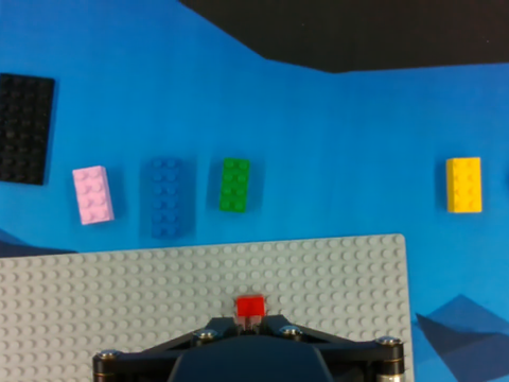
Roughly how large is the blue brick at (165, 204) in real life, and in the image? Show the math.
True span ~ 4.8 cm
Edges: (165, 158), (165, 238)
Span in pixels = 238 - 158 = 80 px
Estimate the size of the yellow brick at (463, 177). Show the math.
True span ~ 3.2 cm
Edges: (463, 158), (465, 212)
Span in pixels = sqrt((465 - 463)**2 + (212 - 158)**2) = 54 px
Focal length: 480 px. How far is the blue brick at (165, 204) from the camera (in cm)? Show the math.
Depth = focal length * true span / span in pixels = 480 * 4.8 / 80 = 28.8 cm
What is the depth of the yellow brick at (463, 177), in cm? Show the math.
Depth = focal length * true span / span in pixels = 480 * 3.2 / 54 = 28.4 cm
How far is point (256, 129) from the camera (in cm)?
29.1
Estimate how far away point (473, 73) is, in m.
0.294
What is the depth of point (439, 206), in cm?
29.3
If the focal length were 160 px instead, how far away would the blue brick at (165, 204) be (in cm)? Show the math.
Depth = focal length * true span / span in pixels = 160 * 4.8 / 80 = 9.6 cm
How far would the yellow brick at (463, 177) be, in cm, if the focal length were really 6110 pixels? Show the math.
Depth = focal length * true span / span in pixels = 6110 * 3.2 / 54 = 362.1 cm
